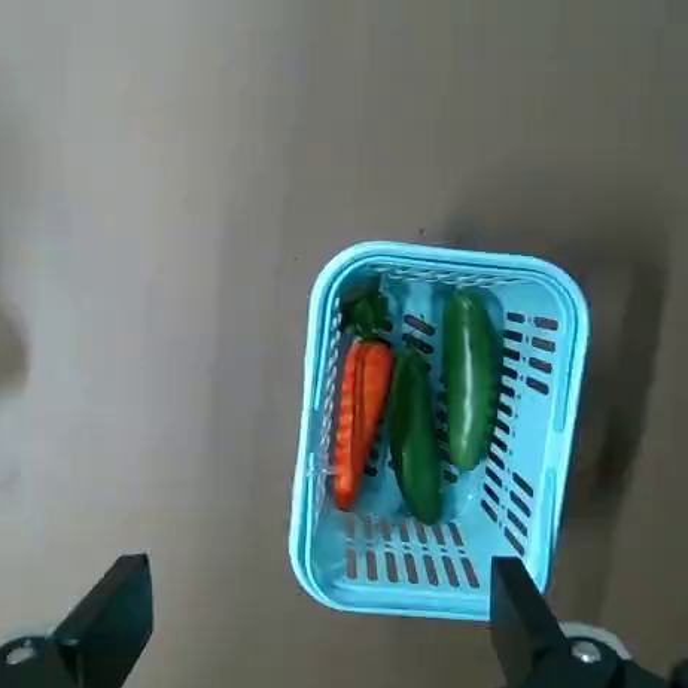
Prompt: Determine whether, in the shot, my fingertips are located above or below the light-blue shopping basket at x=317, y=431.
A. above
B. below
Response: B

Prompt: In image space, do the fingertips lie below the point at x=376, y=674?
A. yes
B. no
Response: B

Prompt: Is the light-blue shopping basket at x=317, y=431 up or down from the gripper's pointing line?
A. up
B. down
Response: B

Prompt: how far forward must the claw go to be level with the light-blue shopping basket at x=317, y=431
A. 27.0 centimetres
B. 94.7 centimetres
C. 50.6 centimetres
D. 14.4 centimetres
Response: A

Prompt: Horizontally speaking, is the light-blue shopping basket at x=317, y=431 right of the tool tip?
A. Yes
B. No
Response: B

